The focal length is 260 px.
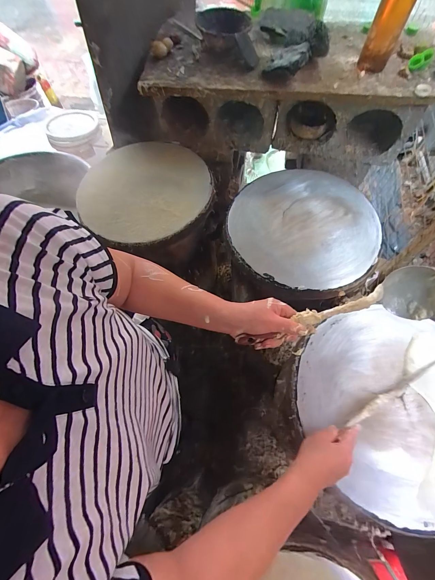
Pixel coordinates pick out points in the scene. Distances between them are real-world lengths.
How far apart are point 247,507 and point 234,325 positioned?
236mm

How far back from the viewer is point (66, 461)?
0.207 meters

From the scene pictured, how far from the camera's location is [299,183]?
705 millimetres

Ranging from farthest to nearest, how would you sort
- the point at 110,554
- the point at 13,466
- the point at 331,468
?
the point at 331,468 → the point at 110,554 → the point at 13,466

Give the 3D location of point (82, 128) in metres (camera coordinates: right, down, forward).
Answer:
(-0.620, -0.741, 1.191)

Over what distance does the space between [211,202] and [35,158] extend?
0.808 m

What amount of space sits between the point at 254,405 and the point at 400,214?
1499mm

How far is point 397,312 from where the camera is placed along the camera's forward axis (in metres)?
0.445

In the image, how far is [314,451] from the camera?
38.1 centimetres

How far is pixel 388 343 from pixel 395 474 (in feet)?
0.731

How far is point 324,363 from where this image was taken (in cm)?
51.2

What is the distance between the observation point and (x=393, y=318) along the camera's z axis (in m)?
0.546

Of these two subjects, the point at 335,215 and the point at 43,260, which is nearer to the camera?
the point at 43,260

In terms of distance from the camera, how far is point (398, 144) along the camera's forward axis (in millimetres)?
736

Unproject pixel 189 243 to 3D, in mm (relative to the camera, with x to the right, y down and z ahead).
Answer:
(-78, -129, 726)

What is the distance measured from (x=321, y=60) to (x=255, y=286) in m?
0.612

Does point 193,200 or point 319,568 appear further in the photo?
point 193,200

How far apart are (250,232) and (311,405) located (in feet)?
1.329

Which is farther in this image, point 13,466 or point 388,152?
point 388,152

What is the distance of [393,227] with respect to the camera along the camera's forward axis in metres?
1.704

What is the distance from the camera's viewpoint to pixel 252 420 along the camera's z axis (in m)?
1.254

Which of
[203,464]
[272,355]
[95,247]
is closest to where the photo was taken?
[95,247]

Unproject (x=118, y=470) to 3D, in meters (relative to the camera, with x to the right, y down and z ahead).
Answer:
(-0.099, 0.181, 0.262)
